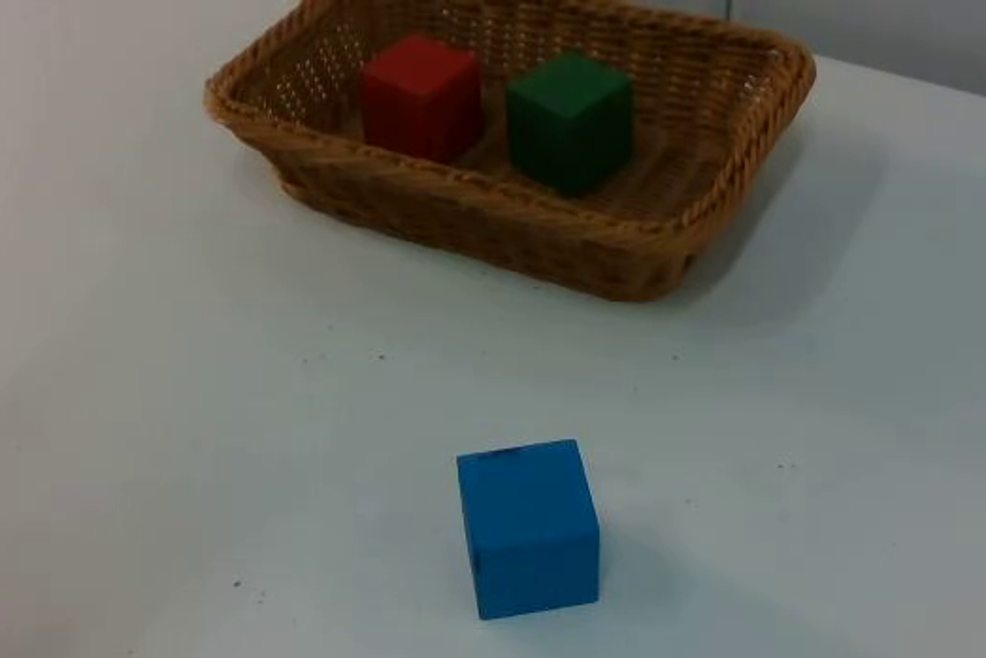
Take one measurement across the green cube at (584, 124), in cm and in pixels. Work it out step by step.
True size ≈ 6.8 cm
Opposite edges: (508, 124), (632, 124)
Size in the image = 632 - 508 = 124 px
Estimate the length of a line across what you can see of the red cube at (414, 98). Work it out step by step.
True size ≈ 6.5 cm
Opposite edges: (363, 101), (480, 95)
Size in the image = √((480 - 363)² + (101 - 95)²) = 117 px
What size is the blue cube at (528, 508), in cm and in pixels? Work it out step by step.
True size ≈ 6.6 cm
Opposite edges: (519, 448), (545, 608)
Size in the image = √((545 - 519)² + (608 - 448)²) = 162 px
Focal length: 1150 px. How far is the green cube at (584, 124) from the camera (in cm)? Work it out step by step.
Depth = focal length × true size / size in the image = 1150 × 6.8 / 124 = 63.1 cm
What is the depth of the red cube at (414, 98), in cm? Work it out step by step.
Depth = focal length × true size / size in the image = 1150 × 6.5 / 117 = 63.9 cm
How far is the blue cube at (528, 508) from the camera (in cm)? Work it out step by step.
Depth = focal length × true size / size in the image = 1150 × 6.6 / 162 = 46.9 cm
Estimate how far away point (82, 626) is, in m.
0.477
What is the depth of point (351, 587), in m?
0.482
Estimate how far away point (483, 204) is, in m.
0.552
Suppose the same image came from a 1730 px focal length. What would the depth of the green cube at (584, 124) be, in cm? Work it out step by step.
Depth = focal length × true size / size in the image = 1730 × 6.8 / 124 = 94.9 cm
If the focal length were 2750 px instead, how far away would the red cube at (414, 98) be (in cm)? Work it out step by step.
Depth = focal length × true size / size in the image = 2750 × 6.5 / 117 = 152.8 cm
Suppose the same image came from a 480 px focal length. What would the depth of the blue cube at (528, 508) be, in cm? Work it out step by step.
Depth = focal length × true size / size in the image = 480 × 6.6 / 162 = 19.6 cm
